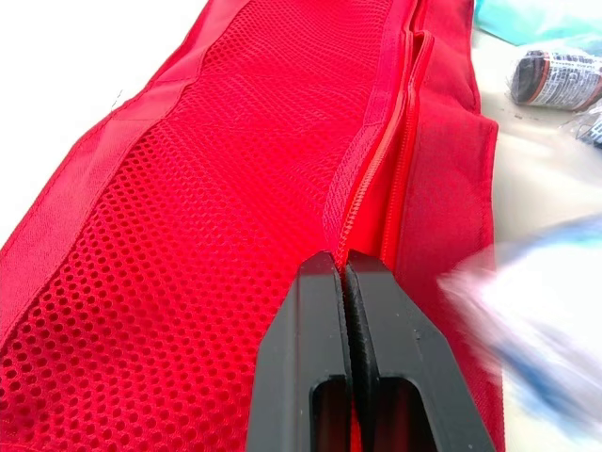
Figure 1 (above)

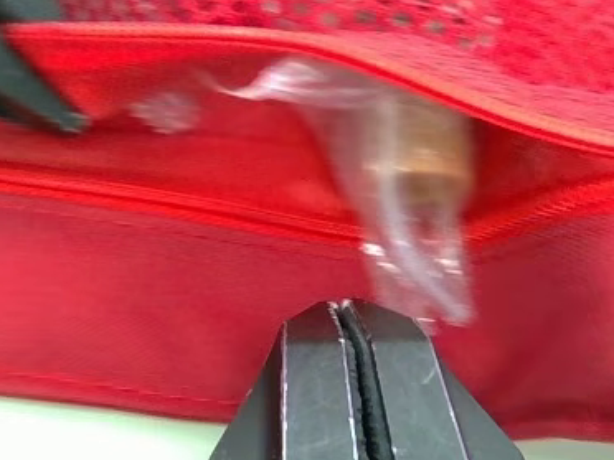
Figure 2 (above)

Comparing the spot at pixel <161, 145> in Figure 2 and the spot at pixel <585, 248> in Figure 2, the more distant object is the spot at pixel <161, 145> in Figure 2.
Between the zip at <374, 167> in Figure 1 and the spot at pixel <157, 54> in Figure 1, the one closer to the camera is the zip at <374, 167> in Figure 1.
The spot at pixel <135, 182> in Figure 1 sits 14 cm from the camera.
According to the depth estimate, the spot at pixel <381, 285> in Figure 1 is 7 cm from the camera.
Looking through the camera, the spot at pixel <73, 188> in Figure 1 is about 15 cm away.
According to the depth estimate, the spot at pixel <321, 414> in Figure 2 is 6 cm from the camera.
